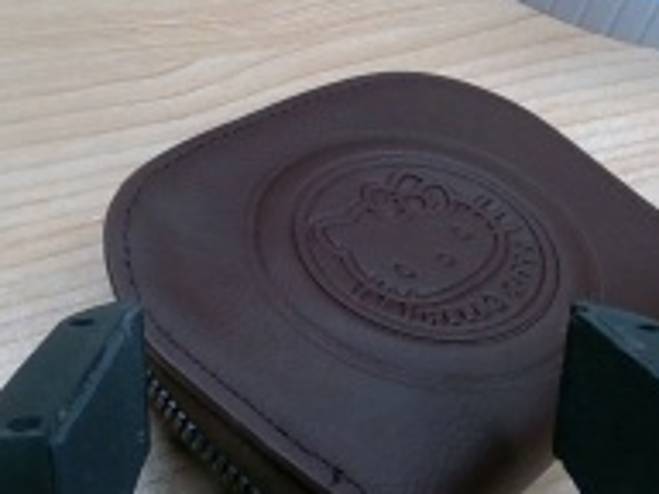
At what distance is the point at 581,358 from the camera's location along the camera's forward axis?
0.09 m

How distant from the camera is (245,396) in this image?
11.1 centimetres

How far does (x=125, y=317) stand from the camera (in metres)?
0.09

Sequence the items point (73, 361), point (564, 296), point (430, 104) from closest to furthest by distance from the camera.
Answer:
1. point (73, 361)
2. point (564, 296)
3. point (430, 104)

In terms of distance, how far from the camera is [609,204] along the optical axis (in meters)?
0.16

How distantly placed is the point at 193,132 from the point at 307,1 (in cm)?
7.4

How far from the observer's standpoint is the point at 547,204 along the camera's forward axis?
0.505ft

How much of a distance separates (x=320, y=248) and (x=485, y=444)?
0.04 meters

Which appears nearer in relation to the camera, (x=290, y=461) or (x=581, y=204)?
(x=290, y=461)

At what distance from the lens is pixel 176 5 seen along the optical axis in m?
0.23

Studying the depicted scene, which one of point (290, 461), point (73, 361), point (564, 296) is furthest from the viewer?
point (564, 296)

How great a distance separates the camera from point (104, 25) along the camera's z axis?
0.22 m

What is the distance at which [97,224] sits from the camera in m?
0.17

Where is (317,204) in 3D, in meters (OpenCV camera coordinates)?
(-0.002, -0.008, 0.141)

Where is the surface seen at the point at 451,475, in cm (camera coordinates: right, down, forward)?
(1.8, 3.4, 10.9)

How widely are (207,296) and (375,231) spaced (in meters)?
0.04

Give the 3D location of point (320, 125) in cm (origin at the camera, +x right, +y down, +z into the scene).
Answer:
(-0.2, -2.5, 15.8)

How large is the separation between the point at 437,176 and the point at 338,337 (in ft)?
0.16

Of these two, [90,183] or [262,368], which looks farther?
[90,183]

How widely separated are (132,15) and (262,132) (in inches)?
3.70

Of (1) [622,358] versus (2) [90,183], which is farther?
(2) [90,183]

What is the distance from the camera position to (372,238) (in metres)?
0.14

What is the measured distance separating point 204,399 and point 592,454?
0.180 ft
